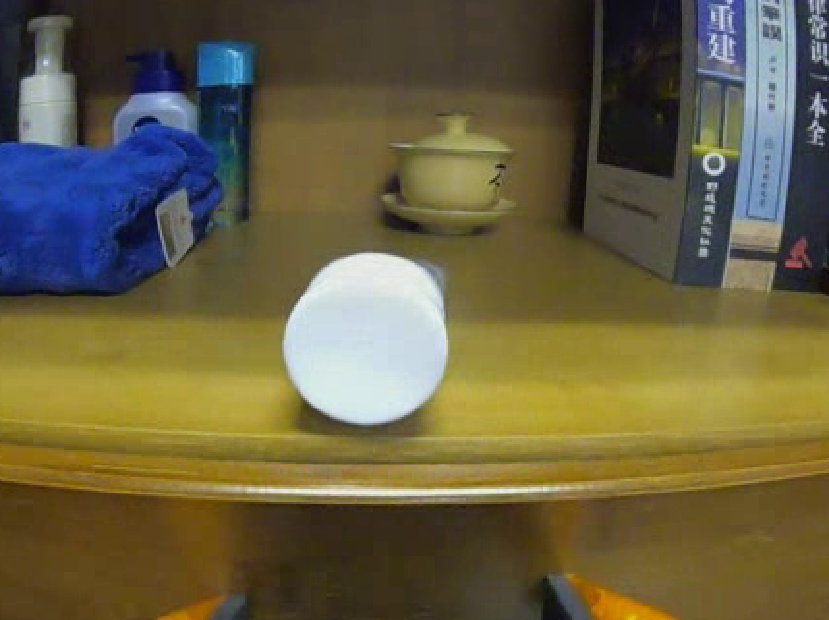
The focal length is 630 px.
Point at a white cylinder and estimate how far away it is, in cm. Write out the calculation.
Position in the image: (368, 321)
Endpoints: (285, 338), (447, 338)
Apparent size = 447 - 285 = 162 px
Actual size ≈ 3.6 cm
Depth = focal length * actual size / apparent size = 630 * 3.6 / 162 = 14.0 cm
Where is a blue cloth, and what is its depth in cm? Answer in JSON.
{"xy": [16, 221], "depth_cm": 22.0}
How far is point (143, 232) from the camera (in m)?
0.264
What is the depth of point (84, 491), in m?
0.126
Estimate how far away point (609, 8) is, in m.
0.356
